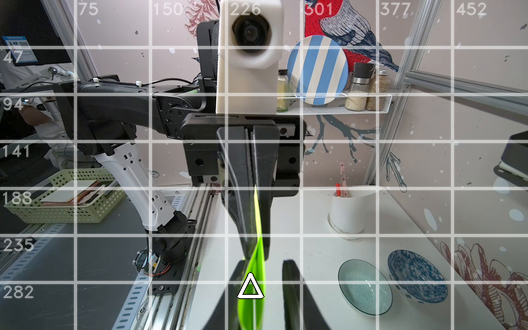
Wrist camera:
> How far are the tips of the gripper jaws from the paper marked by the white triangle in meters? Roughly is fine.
I'd put it at 0.03 meters.
